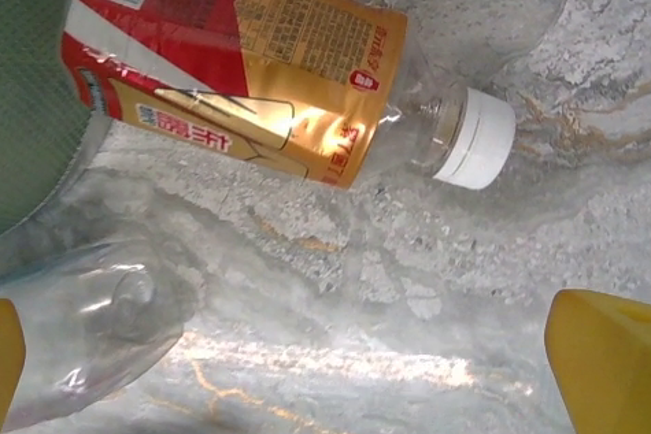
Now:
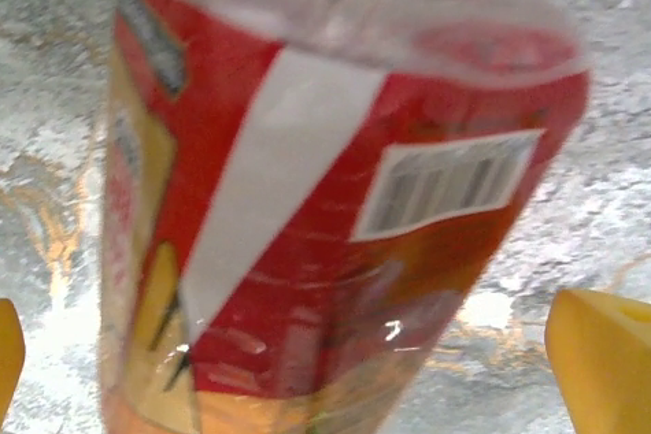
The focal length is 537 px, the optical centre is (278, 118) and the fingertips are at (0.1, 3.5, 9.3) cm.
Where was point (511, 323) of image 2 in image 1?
[574, 111]
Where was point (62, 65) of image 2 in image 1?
out of view
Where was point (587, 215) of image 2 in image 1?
[632, 22]
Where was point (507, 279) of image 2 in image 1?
[571, 74]
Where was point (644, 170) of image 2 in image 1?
out of view
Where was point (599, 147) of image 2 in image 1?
out of view
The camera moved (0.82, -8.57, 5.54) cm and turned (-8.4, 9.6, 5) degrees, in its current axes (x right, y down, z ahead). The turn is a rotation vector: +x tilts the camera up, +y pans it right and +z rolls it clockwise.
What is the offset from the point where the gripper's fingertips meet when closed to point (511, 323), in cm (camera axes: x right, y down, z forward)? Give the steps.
Same point in image 1: (574, 111)
Lens distortion: small
Corrected for the turn = (574, 111) rotated by (8.4, -9.6, -5) degrees = (464, 14)
Disparity in y = 14 − 323 = -309 px
Pixels from centre = 14 − 118 = -104 px
Depth = (focal length × move down − pixels from centre × move ahead) ÷ disparity = (537 × (-8.57) − (-104) × 5.54) ÷ (-309) = (-4602.09 − (-576.16)) ÷ (-309) = -4025.93 ÷ (-309) = 13.0 cm
Right of the camera = (x − centre x) × depth ÷ focal length = (511 − 278) × 13.0 ÷ 537 = 5.6 cm
Down from the camera = (y − centre y) × depth ÷ focal length = (323 − 118) × 13.0 ÷ 537 = 5.0 cm
From the fingertips = (right, down, depth) − fingertips = (5.6, 5.0, 13.0) − (0.1, 3.5, 9.3) = (5.5, 1.5, 3.7) cm
Would the fingertips close on that exact spot? no
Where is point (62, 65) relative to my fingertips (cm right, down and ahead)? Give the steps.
Same point in image 1: out of view, so can't triangulate
Depth by eye ≈ 12.6 cm
Right of the camera = (x − centre x) × depth ÷ focal length = (62 − 278) × 12.6 ÷ 537 = -5.1 cm
Down from the camera = (y − centre y) × depth ÷ focal length = (65 − 118) × 12.6 ÷ 537 = -1.2 cm
From the fingertips = (right, down, depth) − fingertips = (-5.1, -1.2, 12.6) − (0.1, 3.5, 9.3) = (-5.2, -4.7, 3.3) cm
Would the fingertips close on that exact spot? no
